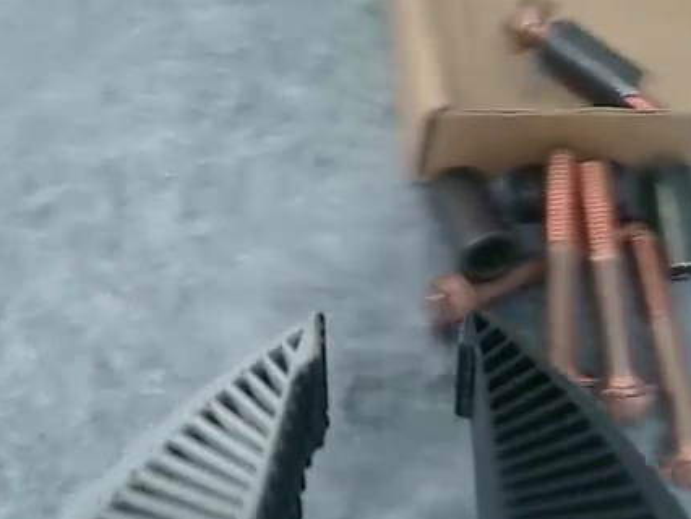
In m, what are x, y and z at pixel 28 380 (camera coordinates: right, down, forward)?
(-0.080, 0.031, 0.196)

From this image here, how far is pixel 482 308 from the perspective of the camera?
0.648 feet

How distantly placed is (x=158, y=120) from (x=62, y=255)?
0.05m

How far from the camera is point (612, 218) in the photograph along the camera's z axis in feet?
0.68

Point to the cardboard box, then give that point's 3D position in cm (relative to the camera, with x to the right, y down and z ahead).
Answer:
[623,137], at (8.0, -3.5, 20.6)

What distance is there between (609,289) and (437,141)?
0.205ft

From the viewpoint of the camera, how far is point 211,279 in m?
0.20

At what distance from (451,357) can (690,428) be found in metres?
0.06

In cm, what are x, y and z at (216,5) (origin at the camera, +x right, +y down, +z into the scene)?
(-4.0, -7.9, 23.3)

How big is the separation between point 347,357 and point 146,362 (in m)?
0.05

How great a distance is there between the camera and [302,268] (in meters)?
0.20

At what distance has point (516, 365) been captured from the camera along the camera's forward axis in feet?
0.38

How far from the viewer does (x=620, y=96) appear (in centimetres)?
21.7

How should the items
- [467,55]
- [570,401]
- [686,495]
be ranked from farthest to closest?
[467,55] > [686,495] > [570,401]

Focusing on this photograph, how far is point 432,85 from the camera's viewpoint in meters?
0.19

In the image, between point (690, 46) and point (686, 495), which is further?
point (690, 46)

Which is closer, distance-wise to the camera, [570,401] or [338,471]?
[570,401]

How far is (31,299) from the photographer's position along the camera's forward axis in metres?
0.20
